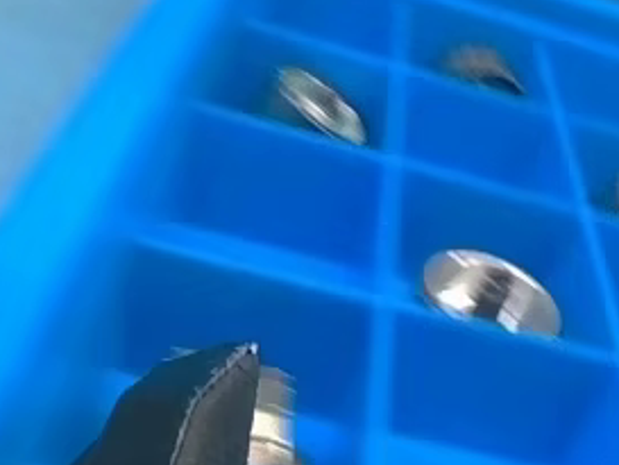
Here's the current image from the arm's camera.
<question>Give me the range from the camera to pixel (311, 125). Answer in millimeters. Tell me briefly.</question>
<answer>236 millimeters.</answer>
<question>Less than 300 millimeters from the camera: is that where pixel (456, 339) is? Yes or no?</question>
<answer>Yes.</answer>
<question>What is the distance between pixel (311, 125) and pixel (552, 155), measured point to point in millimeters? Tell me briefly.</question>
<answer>73 millimeters or so.</answer>
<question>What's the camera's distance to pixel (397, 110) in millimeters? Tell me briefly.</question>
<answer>Close to 247 millimeters.</answer>
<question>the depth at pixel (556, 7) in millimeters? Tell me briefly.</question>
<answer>Around 307 millimeters.</answer>
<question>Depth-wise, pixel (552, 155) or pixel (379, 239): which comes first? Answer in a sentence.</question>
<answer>Pretty sure it's pixel (379, 239).</answer>
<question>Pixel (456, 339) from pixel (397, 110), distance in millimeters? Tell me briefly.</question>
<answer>Roughly 92 millimeters.</answer>
